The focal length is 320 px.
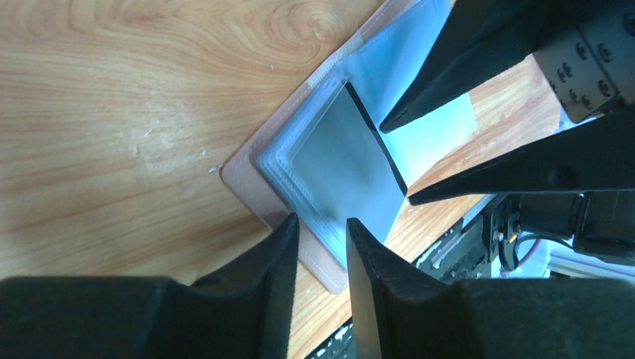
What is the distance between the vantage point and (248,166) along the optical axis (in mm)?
131

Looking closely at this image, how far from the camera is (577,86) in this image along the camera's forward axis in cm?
12.5

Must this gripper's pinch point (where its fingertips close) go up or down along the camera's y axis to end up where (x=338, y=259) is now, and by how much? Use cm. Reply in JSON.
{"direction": "down", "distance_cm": 2.4}

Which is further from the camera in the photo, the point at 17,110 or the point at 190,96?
the point at 190,96

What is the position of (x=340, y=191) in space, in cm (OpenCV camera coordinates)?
(0.8, 0.4, 15.3)

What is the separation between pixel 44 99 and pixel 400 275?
106 millimetres

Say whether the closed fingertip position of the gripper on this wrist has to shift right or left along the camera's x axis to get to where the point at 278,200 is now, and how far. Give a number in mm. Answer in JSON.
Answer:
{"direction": "left", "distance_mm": 19}

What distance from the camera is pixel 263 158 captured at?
0.128m

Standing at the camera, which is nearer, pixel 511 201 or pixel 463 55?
pixel 463 55

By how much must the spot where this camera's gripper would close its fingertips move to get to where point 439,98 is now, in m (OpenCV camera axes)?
(0.056, -0.058, 0.003)

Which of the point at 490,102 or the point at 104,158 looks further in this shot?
the point at 490,102

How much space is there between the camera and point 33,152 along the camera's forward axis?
8.7cm

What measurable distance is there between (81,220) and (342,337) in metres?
0.159

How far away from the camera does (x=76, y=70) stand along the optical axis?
0.091 metres

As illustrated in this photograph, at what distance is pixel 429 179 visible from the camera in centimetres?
25.1

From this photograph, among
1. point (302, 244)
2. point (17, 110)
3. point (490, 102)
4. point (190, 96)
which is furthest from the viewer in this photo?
point (490, 102)

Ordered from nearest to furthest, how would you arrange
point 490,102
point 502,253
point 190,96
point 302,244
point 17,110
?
point 17,110 → point 190,96 → point 302,244 → point 490,102 → point 502,253

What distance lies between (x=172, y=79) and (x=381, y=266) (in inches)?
3.59

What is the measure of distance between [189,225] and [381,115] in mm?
110

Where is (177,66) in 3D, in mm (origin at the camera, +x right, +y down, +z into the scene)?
(-50, -40, 110)

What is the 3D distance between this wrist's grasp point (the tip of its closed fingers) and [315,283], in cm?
4.5

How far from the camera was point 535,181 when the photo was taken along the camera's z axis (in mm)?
106

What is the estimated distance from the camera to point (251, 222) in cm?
14.1

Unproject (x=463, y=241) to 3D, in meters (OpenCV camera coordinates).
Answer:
(0.140, 0.058, 0.322)

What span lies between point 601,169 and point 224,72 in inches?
4.85

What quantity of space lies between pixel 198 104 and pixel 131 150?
2.8 cm

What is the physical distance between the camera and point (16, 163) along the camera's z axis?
0.279 feet
